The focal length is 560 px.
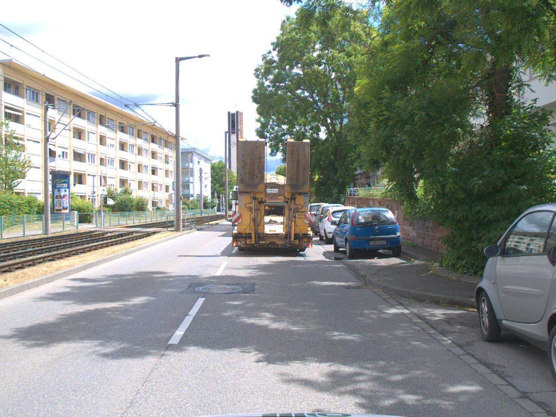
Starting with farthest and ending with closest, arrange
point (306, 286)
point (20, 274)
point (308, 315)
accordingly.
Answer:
point (20, 274)
point (306, 286)
point (308, 315)

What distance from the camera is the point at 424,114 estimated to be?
8.88 m

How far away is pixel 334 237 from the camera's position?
19.6 m

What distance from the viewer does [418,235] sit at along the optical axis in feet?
60.6

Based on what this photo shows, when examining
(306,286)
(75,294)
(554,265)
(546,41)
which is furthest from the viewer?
(306,286)

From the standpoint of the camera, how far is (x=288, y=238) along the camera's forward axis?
17416 millimetres

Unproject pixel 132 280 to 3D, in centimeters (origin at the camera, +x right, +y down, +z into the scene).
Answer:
(-301, 142, 1164)

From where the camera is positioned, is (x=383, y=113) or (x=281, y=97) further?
(x=281, y=97)

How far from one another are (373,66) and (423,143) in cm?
224

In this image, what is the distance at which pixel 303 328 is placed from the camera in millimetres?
7138

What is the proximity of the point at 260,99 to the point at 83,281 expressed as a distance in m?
28.7

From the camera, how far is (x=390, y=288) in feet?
33.1

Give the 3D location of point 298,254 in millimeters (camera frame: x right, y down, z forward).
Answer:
(666, 1429, 18217)

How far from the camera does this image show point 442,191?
9.22 meters

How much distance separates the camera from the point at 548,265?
5.11m

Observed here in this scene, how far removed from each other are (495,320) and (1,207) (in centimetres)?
3776

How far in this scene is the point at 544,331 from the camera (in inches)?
209

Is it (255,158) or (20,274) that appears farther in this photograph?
(255,158)

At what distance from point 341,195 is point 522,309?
35.5m

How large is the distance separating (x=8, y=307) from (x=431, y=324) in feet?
20.1

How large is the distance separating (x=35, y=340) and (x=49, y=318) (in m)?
1.34

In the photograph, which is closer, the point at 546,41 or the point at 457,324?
the point at 546,41

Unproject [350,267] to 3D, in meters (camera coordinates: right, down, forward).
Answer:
(1.83, 1.44, 14.28)
